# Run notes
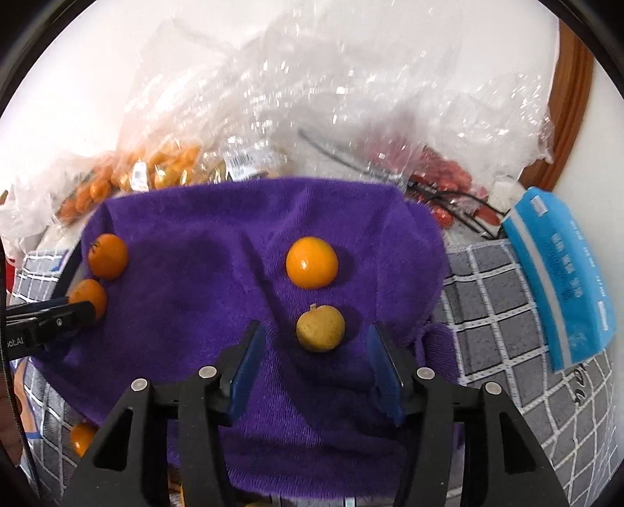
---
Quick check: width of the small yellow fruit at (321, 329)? roughly 2.8 centimetres
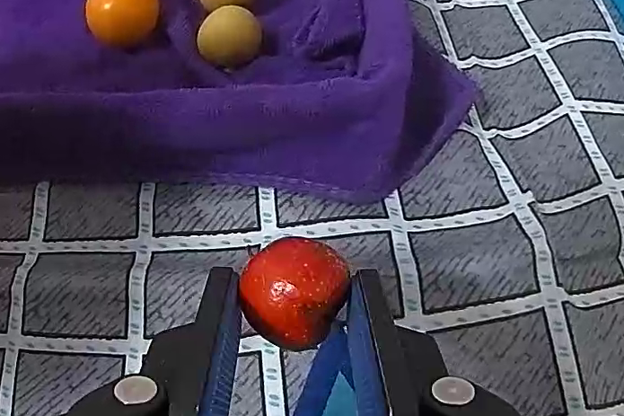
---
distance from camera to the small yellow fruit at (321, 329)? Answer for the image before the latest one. roughly 12.8 centimetres
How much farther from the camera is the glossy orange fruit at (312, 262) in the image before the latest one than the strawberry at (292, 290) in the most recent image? 4.4 centimetres
